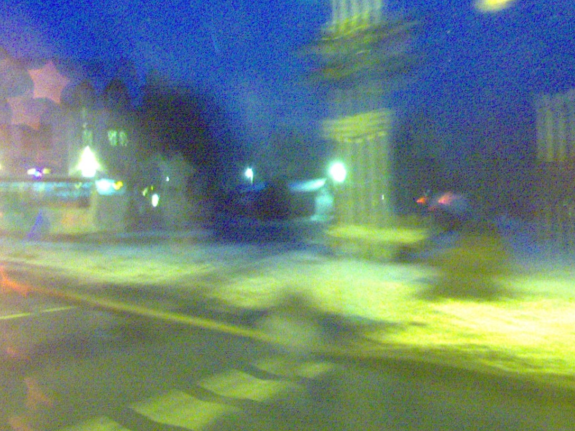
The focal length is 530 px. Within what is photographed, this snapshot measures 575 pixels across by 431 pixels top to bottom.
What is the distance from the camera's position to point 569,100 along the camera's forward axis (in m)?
7.65

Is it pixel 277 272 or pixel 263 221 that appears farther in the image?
pixel 263 221

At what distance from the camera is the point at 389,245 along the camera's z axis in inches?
602

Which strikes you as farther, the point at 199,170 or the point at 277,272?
the point at 199,170

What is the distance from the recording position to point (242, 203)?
49.1 meters

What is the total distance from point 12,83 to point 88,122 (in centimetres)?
720

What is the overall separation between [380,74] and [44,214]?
21.3 metres

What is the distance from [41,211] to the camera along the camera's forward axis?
2332 cm

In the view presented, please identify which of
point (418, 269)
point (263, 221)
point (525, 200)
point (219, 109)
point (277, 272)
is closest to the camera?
point (277, 272)

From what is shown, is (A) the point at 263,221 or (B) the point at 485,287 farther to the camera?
(A) the point at 263,221

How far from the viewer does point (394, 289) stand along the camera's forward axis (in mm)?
9318

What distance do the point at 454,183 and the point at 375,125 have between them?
6900 centimetres

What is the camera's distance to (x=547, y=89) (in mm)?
7855

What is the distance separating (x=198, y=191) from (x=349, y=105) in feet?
183

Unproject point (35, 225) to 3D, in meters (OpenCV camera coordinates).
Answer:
(-11.92, 0.45, 23.55)

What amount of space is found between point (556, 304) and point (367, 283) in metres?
3.25

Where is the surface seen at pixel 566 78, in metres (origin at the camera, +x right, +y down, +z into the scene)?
(3.57, -1.75, 7.46)

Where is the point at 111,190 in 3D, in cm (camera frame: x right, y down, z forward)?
(-809, -110, 2335)

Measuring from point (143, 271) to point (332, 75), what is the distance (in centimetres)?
664

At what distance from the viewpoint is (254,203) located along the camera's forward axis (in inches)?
1887

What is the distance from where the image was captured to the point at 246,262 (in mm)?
14075

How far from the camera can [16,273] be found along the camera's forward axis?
9955 mm

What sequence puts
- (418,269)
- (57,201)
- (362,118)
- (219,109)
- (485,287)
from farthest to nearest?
(219,109) → (57,201) → (418,269) → (485,287) → (362,118)
